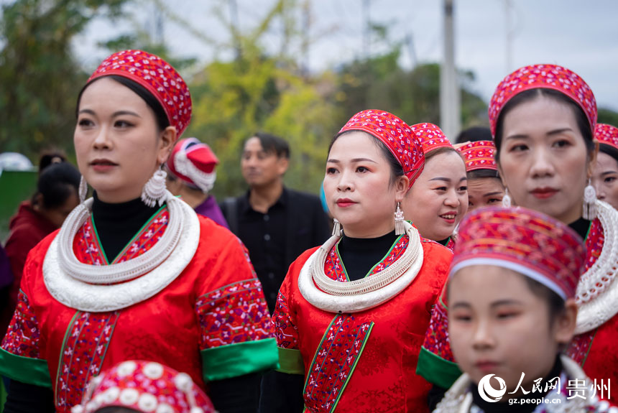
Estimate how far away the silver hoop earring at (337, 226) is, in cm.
290.8
